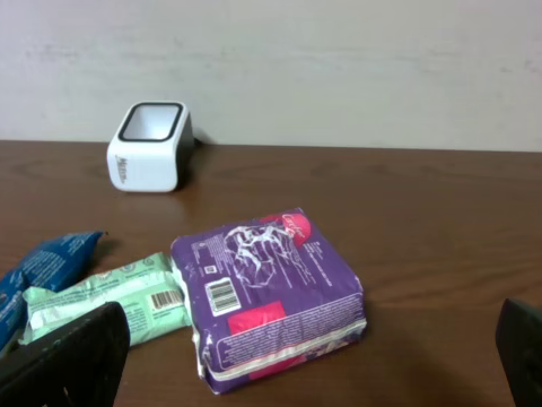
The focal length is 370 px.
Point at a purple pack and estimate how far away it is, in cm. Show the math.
Position in the image: (273, 295)
Opposite edges: (192, 317), (356, 277)
Size in the image = sqrt((356 - 192)**2 + (317 - 277)**2) = 169 px
True size ~ 11.8 cm
Distance = focal length * true size / size in the image = 370 * 11.8 / 169 = 25.8 cm
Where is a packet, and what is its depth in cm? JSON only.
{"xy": [138, 284], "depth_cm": 29.0}
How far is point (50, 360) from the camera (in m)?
0.069
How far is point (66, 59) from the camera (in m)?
0.553
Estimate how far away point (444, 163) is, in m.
0.569
